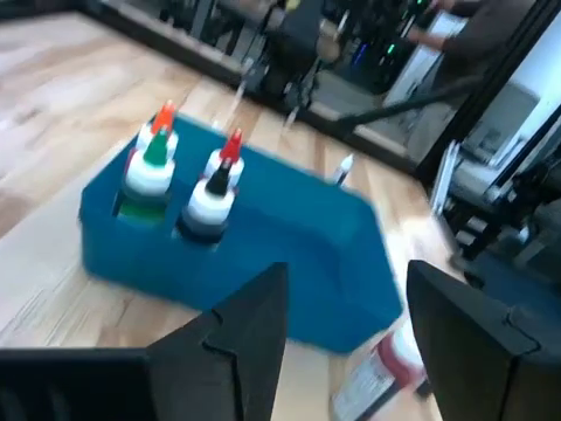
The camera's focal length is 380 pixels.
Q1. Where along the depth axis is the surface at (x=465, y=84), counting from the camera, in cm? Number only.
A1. 68.9

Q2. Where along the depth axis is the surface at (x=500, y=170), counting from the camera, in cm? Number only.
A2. 325.9

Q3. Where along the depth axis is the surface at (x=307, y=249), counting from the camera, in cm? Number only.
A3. 43.3

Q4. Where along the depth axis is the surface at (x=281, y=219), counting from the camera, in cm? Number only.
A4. 45.8

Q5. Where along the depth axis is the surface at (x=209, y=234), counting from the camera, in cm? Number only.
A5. 26.8

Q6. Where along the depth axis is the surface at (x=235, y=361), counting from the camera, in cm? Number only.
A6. 6.0

